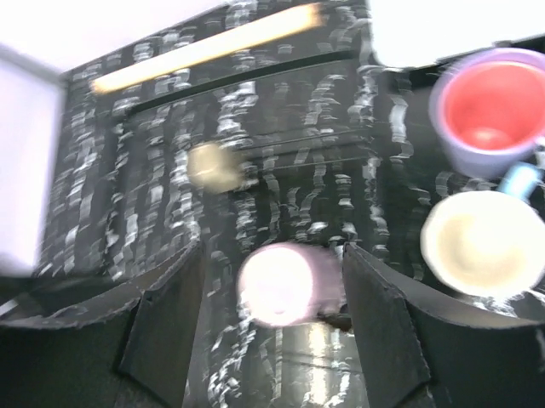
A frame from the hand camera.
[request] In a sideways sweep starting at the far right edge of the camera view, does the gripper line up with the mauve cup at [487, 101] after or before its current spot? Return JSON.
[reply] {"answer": "before"}
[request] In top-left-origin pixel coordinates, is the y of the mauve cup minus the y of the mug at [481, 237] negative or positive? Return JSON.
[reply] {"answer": "negative"}
